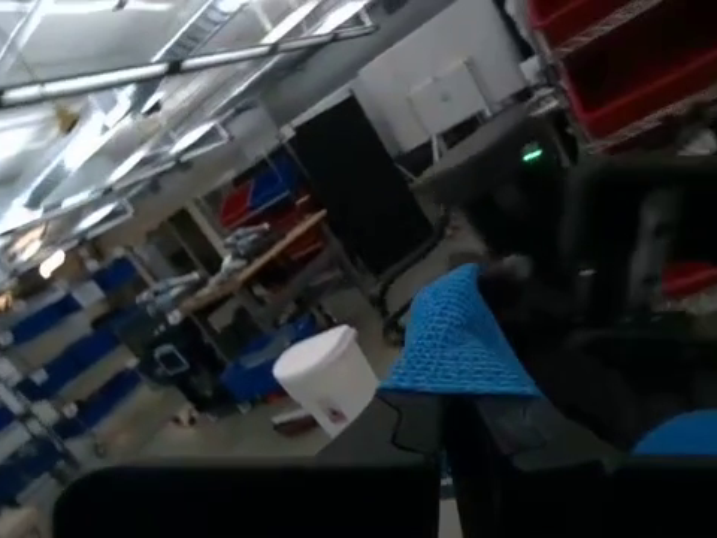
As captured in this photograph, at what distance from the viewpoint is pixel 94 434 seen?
17.365 feet

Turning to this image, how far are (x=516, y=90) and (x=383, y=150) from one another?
1.472 meters

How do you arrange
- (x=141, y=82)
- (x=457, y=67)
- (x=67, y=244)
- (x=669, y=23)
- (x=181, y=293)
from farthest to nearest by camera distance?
(x=67, y=244), (x=457, y=67), (x=181, y=293), (x=141, y=82), (x=669, y=23)

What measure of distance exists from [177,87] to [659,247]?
6.075 m

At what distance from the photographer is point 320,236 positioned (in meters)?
4.579

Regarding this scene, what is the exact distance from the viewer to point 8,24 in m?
3.476

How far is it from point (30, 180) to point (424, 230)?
4268mm

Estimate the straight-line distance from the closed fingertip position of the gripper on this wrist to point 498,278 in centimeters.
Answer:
11.4

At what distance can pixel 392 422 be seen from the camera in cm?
6.5

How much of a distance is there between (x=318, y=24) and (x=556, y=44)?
4.306 m

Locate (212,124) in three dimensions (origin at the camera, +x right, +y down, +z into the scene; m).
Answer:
(-1.747, -1.746, 6.036)

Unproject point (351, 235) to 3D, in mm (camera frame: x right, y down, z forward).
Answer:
(-58, -353, 5135)

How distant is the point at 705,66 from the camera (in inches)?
52.76

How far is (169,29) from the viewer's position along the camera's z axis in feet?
14.614

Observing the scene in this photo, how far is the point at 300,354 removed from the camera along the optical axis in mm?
2546

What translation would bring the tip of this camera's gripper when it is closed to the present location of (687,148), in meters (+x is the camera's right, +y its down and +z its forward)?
(0.234, -0.113, 0.241)

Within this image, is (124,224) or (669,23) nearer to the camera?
(669,23)

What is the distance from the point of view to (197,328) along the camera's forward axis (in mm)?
3849

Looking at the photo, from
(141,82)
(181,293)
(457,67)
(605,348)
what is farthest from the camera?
(457,67)

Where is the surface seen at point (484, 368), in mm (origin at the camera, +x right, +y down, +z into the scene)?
(22, 17, 83)

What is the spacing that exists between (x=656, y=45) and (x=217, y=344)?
10.901 ft

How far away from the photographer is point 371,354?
11.863 ft

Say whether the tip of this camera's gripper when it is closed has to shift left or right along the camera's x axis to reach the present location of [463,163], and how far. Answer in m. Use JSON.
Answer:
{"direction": "right", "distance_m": 0.035}

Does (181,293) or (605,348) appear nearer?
(605,348)

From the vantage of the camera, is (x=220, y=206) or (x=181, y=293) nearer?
(x=181, y=293)

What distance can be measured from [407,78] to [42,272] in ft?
14.732

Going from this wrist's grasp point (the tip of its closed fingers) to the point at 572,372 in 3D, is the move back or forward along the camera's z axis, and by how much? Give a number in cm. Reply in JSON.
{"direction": "forward", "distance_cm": 8.0}
